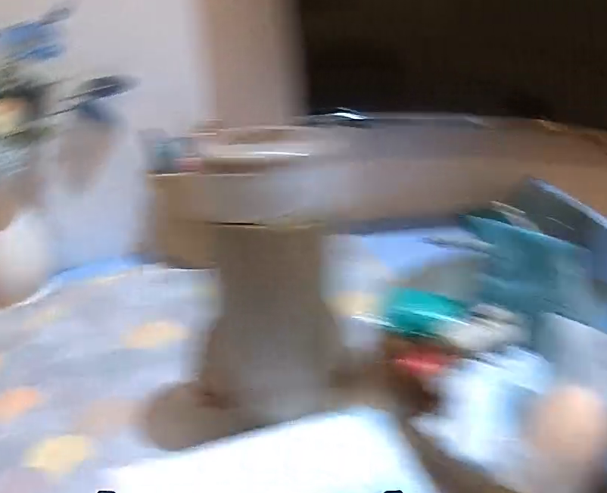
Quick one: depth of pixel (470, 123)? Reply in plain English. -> Pixel (470, 123) lies at roughly 507 mm from the camera.
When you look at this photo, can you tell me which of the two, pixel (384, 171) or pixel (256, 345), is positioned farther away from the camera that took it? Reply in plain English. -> Between pixel (384, 171) and pixel (256, 345), the object deeper in the scene is pixel (384, 171).
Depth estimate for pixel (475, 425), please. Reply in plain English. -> Relative to the camera, pixel (475, 425) sits at a depth of 217 mm.
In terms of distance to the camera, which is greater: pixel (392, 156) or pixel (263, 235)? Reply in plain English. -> Between pixel (392, 156) and pixel (263, 235), the object deeper in the scene is pixel (392, 156).
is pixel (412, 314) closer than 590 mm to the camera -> Yes.
